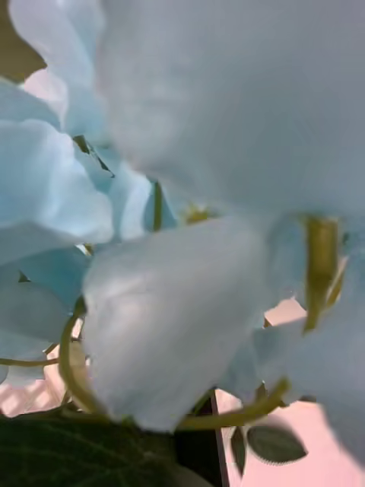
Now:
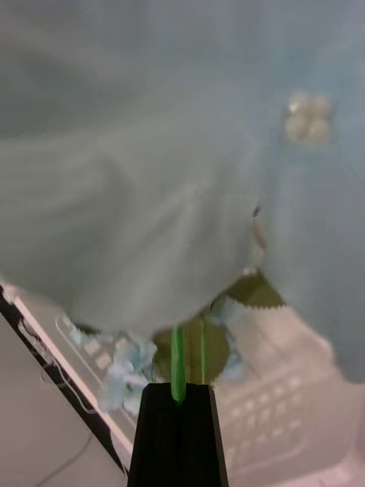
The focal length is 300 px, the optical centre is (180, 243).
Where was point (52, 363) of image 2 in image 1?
out of view
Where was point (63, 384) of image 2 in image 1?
out of view
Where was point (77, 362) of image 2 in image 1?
out of view
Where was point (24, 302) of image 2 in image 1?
out of view
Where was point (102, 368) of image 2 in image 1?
out of view
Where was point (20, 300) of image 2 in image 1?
out of view
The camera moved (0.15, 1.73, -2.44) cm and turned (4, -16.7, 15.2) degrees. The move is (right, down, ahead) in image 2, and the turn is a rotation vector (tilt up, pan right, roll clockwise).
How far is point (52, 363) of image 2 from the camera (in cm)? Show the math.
Same point in image 1: out of view, so can't triangulate
Depth ≈ 59.1 cm
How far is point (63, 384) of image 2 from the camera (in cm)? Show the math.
Same point in image 1: out of view, so can't triangulate
Depth ≈ 59.6 cm
